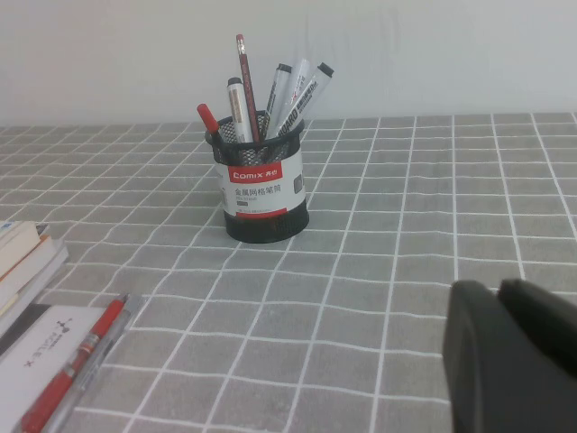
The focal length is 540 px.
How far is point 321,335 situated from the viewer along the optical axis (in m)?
0.39

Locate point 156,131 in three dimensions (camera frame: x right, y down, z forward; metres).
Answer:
(-0.195, -0.143, 0.853)

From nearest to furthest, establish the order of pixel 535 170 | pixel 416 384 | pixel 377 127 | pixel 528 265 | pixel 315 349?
1. pixel 416 384
2. pixel 315 349
3. pixel 528 265
4. pixel 535 170
5. pixel 377 127

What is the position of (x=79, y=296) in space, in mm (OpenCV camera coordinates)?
(-172, 63, 468)

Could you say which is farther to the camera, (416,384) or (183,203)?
(183,203)

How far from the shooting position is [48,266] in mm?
479

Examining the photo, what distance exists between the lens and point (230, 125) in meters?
0.52

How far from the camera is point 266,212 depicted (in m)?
0.50

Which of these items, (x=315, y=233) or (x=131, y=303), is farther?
(x=315, y=233)

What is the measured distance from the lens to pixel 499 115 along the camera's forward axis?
734 millimetres

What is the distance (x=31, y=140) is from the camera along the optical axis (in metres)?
0.89

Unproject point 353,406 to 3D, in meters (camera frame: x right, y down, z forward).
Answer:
(0.044, 0.111, 0.329)

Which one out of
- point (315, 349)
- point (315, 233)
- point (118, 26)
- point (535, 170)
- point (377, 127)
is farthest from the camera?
point (118, 26)

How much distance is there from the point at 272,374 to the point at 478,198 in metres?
0.30

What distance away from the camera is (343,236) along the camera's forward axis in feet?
1.66

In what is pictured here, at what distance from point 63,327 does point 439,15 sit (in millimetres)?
576

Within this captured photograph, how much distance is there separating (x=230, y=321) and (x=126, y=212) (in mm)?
247

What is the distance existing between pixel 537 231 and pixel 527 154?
174 millimetres

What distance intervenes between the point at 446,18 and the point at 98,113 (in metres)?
0.56

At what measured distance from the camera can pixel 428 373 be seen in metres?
0.34

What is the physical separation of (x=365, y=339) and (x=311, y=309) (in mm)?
53

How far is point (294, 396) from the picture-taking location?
342mm
